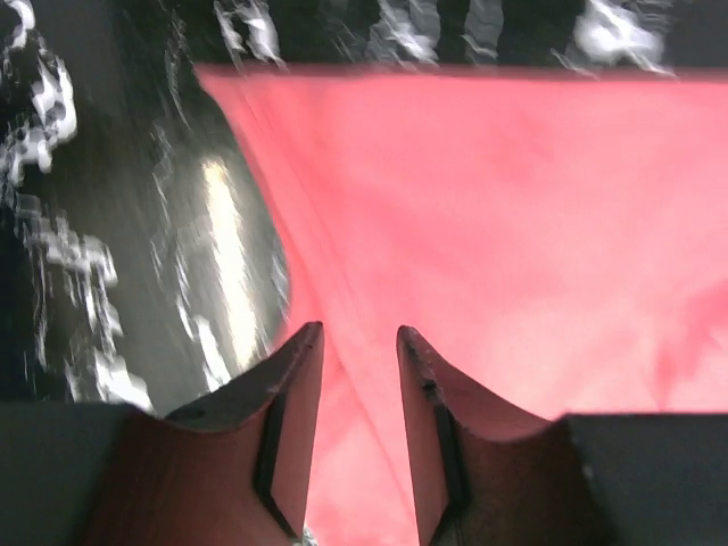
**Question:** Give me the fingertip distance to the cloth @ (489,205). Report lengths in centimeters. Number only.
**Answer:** 10.6

